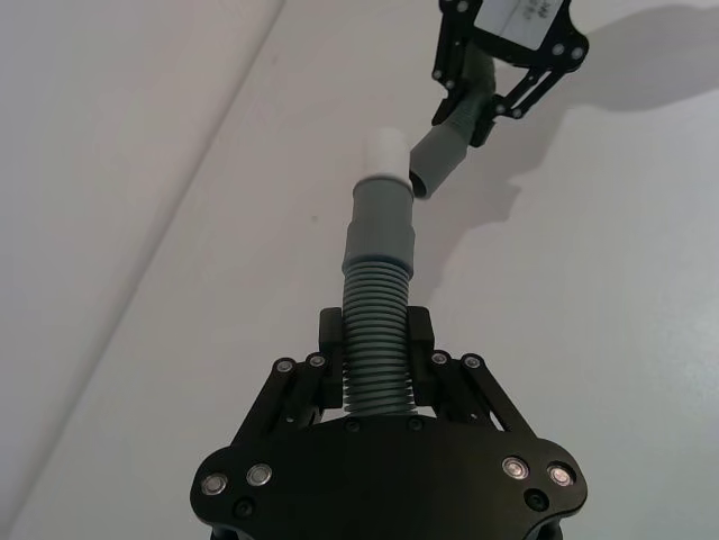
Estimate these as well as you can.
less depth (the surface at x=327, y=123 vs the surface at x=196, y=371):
the surface at x=196, y=371
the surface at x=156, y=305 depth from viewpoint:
33.9 cm
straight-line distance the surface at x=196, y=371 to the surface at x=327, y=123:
26.3 cm
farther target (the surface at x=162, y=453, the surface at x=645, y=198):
the surface at x=645, y=198
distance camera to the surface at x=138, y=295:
34.6 cm
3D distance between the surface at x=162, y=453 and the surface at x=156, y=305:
11.6 cm
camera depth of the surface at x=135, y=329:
32.8 cm
